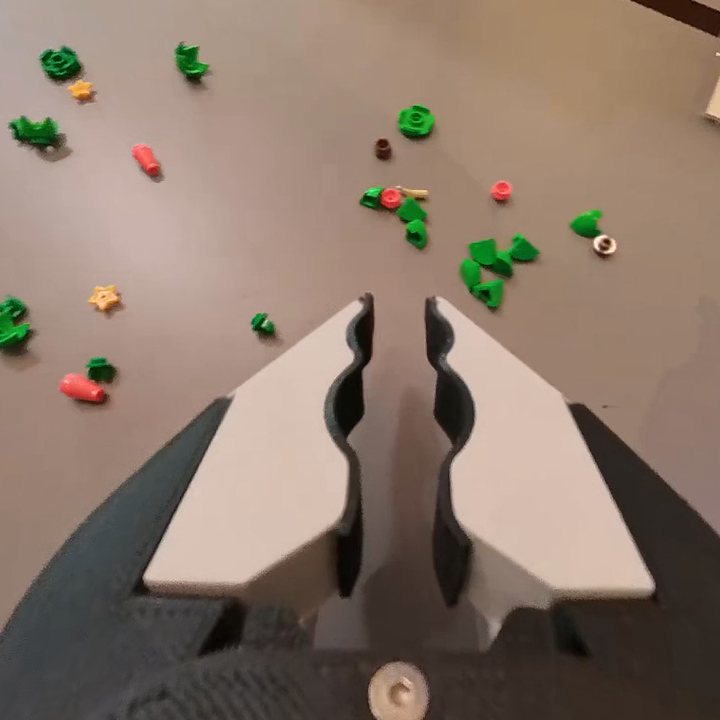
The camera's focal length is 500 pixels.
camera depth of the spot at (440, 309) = 12.3 cm
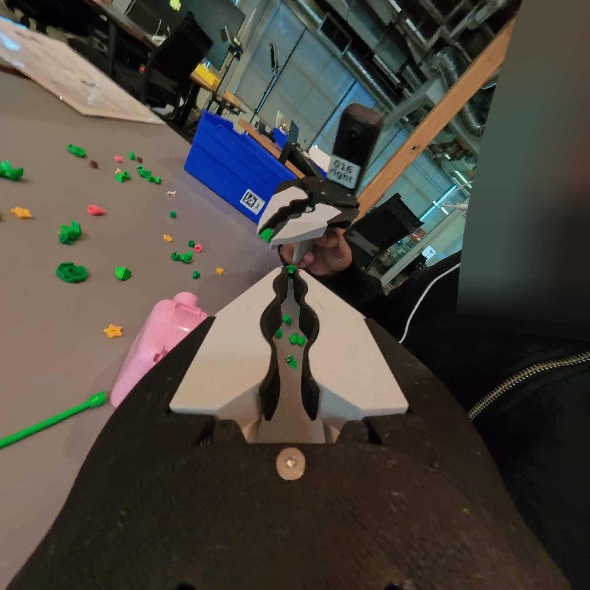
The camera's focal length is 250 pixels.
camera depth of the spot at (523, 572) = 3.8 cm
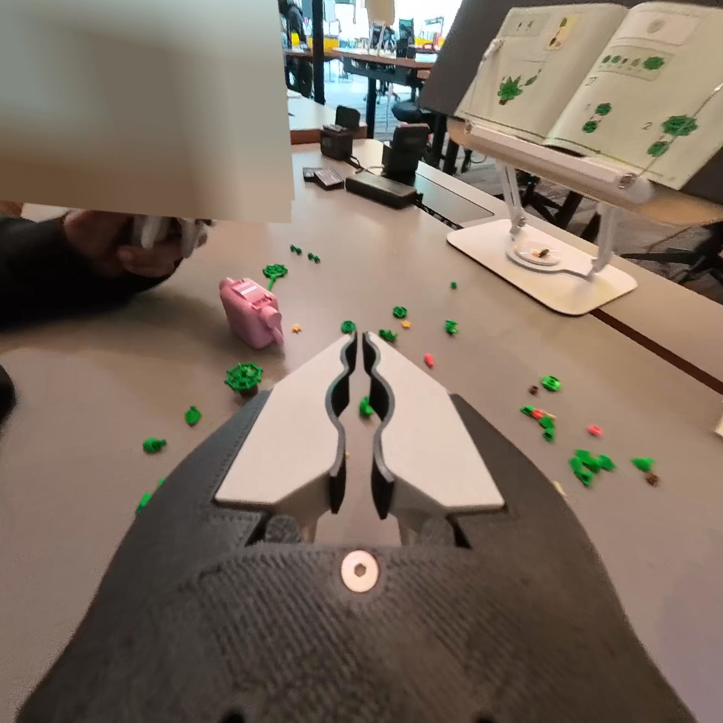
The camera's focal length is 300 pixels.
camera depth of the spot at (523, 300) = 37.0 cm
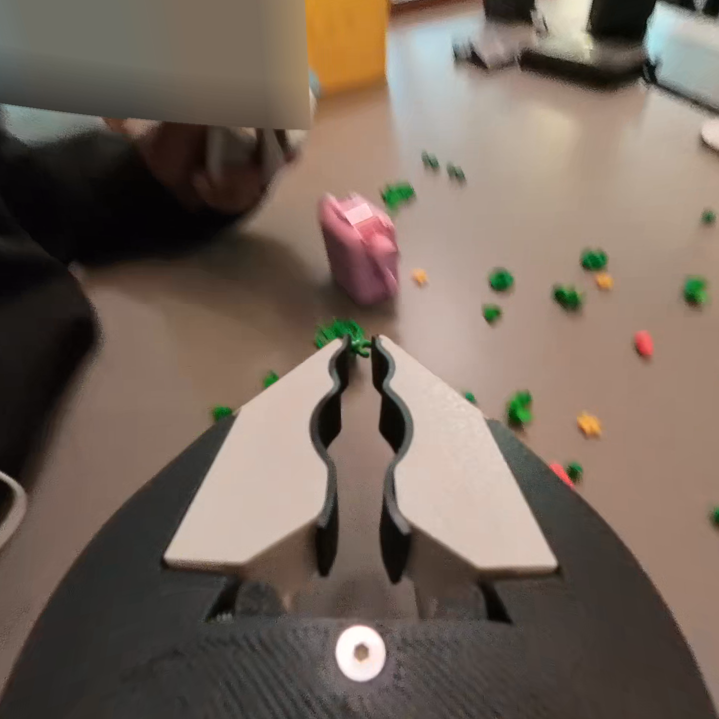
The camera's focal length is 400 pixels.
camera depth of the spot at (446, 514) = 7.0 cm
